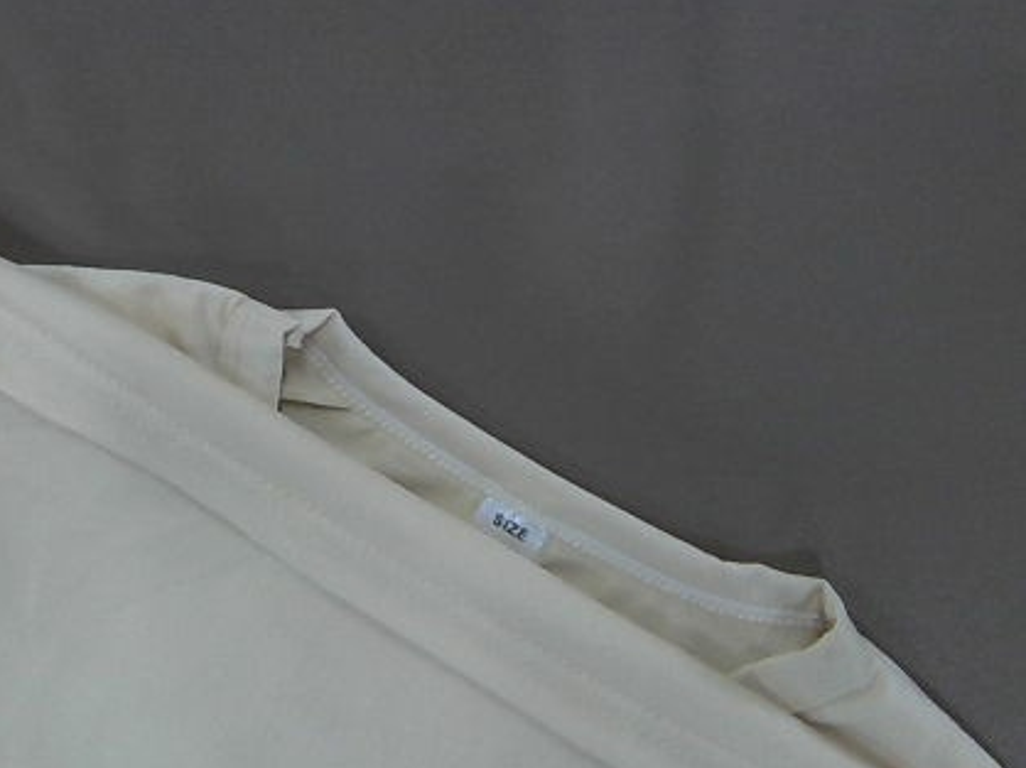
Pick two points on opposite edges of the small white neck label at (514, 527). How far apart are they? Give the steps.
Actual size ≈ 2.1 cm
Edges: (480, 506), (544, 546)
Size in pixels = √((544 - 480)² + (546 - 506)²) = 75 px
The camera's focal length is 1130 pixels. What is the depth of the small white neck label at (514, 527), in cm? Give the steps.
Depth = focal length · actual size / size in pixels = 1130 · 2.1 / 75 = 31.6 cm
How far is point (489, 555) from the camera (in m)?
0.316
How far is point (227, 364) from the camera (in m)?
0.315
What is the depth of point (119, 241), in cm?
31.9
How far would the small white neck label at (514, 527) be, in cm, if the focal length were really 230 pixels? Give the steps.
Depth = focal length · actual size / size in pixels = 230 · 2.1 / 75 = 6.4 cm
